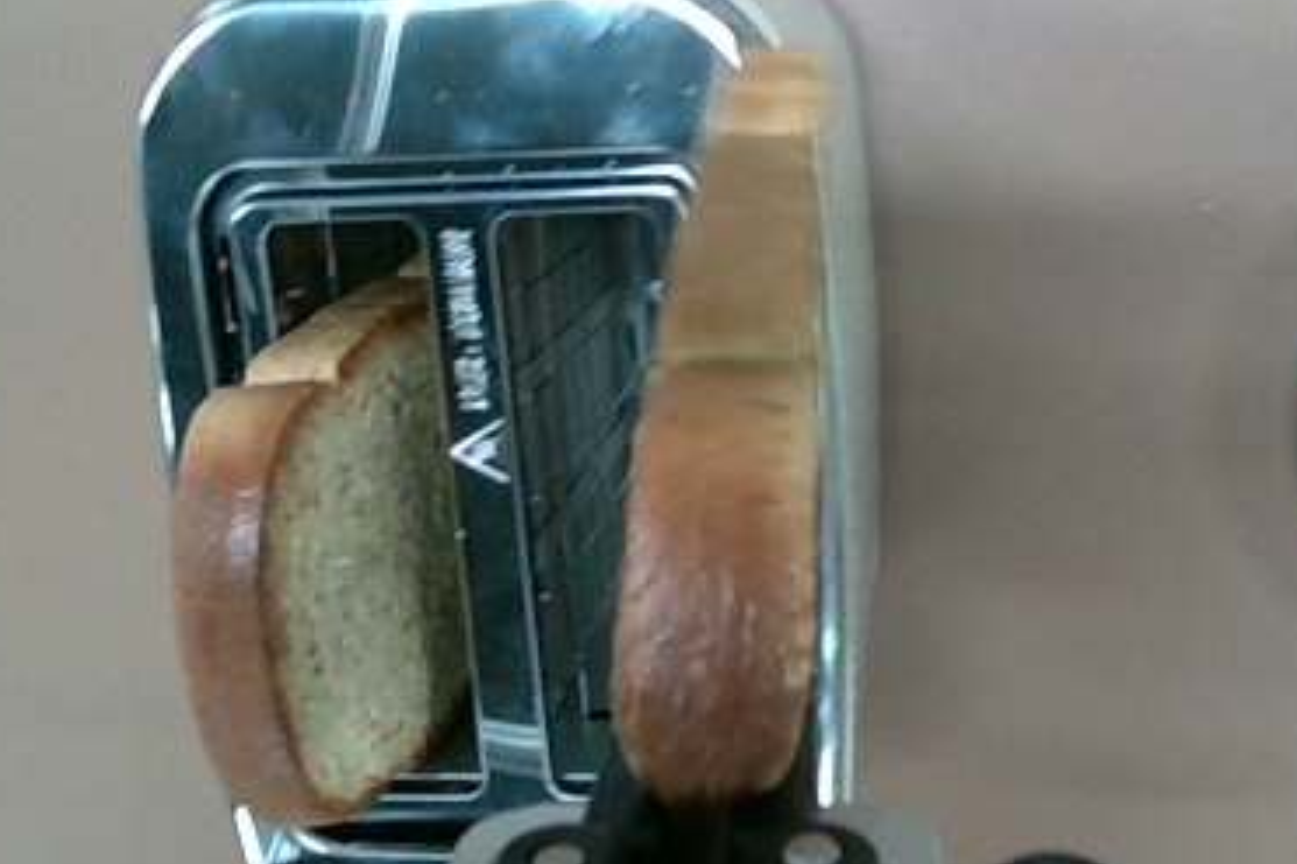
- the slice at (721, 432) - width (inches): 0.7
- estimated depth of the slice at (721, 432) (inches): 5.0
